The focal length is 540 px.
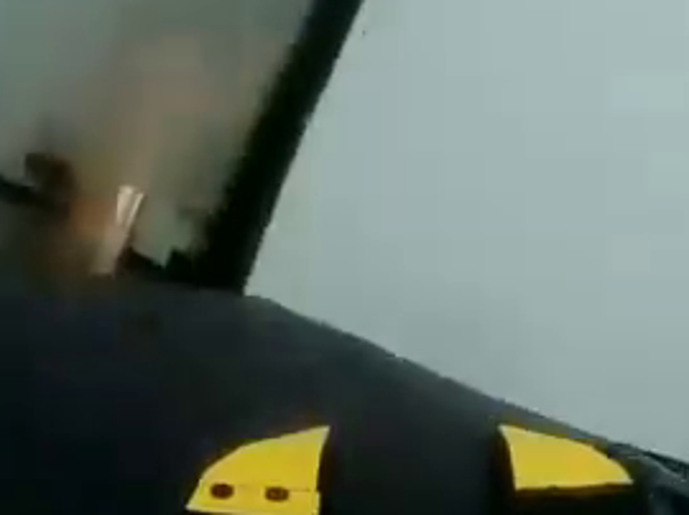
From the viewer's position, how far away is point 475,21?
0.712 meters

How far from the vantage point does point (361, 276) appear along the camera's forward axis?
72.9cm

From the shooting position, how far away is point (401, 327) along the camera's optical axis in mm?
706

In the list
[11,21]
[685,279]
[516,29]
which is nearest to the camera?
[11,21]

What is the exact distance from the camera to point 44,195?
0.474 meters

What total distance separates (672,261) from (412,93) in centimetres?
42.6

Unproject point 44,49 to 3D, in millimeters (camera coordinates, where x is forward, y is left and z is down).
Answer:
(401, 273, -172)

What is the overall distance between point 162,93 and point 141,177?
9.9cm

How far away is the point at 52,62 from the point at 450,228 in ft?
1.683

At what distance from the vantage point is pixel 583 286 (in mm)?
639

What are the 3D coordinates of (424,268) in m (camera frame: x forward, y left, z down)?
(0.703, -0.105, 0.015)

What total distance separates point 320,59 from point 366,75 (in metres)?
0.075

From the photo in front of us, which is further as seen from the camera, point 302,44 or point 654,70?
point 302,44

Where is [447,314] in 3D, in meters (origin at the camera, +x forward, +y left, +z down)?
(0.689, -0.132, 0.075)

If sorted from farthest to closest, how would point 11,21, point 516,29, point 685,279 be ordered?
point 516,29 → point 685,279 → point 11,21

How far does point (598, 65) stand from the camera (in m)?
0.653

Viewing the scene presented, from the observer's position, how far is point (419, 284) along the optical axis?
0.704 m

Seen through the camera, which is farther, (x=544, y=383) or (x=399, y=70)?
(x=399, y=70)

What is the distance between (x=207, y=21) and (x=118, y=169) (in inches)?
7.77

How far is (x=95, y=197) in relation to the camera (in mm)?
539

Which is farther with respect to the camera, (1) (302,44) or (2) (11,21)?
(1) (302,44)

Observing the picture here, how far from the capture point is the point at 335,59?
76.8 cm

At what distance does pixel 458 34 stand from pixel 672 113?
0.328 metres
